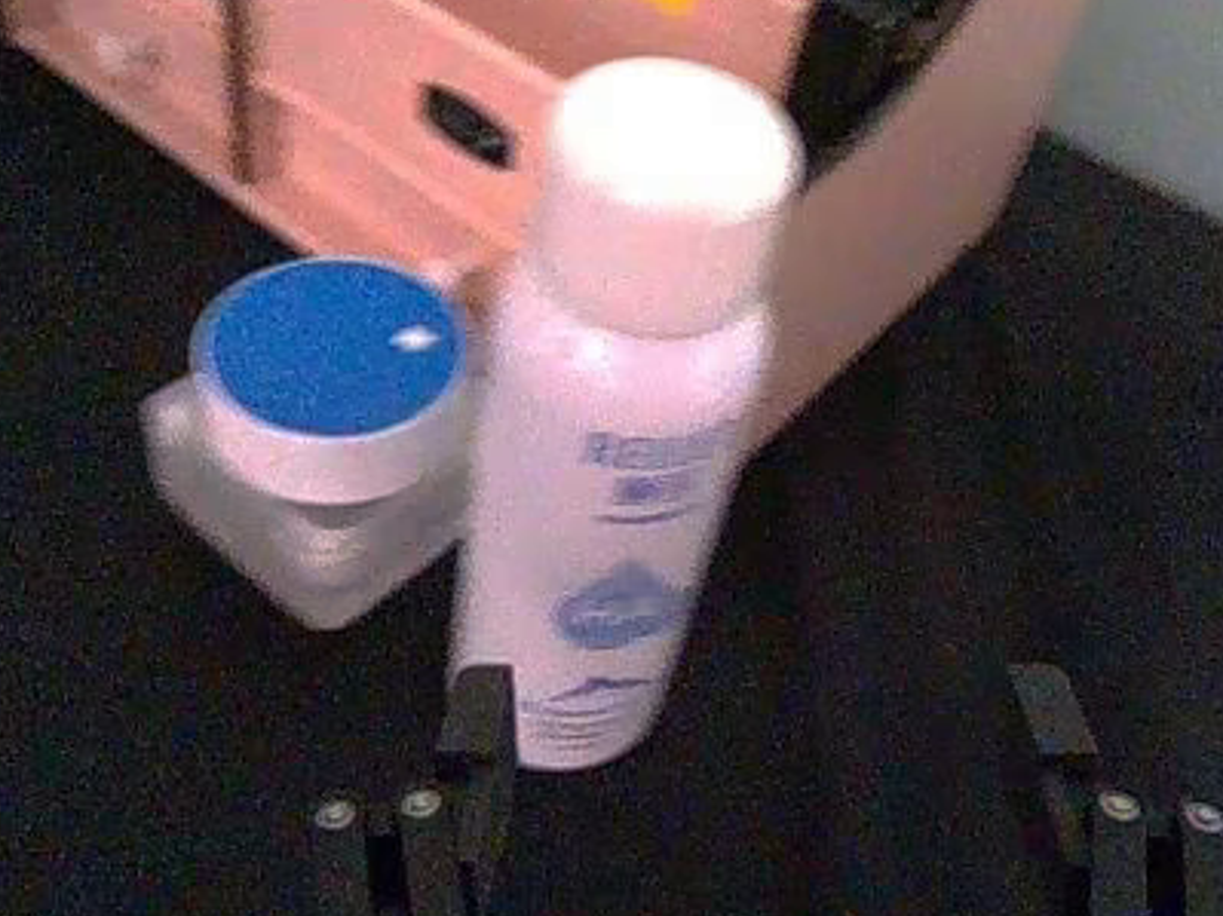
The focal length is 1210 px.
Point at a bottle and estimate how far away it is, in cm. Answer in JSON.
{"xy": [632, 323], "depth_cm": 16.9}
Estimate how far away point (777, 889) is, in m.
0.244
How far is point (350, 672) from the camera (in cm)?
25.7
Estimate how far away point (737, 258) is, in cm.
16.3
